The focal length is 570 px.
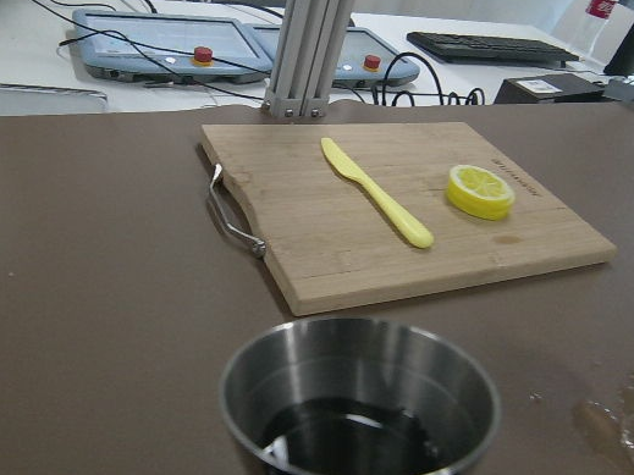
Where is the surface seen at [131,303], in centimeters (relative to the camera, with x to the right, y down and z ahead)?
(-12.0, 4.2, 36.2)

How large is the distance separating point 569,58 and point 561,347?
1.279m

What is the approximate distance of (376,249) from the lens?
0.441m

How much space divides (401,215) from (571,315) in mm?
155

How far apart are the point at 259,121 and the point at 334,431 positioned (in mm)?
432

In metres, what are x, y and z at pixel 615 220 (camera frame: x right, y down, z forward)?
(0.313, -0.018, 0.610)

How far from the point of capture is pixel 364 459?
0.691 feet

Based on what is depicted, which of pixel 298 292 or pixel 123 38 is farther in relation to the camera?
pixel 123 38

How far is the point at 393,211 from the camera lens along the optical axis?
1.556 feet

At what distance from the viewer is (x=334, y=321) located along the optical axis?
22.0 cm

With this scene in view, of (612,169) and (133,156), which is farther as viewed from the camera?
(612,169)

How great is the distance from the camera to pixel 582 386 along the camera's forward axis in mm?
401

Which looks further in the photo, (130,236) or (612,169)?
(612,169)

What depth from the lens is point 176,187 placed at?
474mm

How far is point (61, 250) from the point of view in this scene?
1.258ft

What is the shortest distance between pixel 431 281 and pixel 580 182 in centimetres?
33.3

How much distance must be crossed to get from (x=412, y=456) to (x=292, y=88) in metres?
0.457

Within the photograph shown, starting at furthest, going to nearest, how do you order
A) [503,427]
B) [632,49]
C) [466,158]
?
[632,49] → [466,158] → [503,427]

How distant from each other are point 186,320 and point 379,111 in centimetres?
42.0

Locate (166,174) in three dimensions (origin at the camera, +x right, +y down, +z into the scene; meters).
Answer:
(-0.130, -0.055, 0.485)

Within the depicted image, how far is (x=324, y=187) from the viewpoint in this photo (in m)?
0.496

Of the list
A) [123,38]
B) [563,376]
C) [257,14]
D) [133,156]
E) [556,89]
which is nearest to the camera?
[563,376]

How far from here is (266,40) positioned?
101.9 centimetres
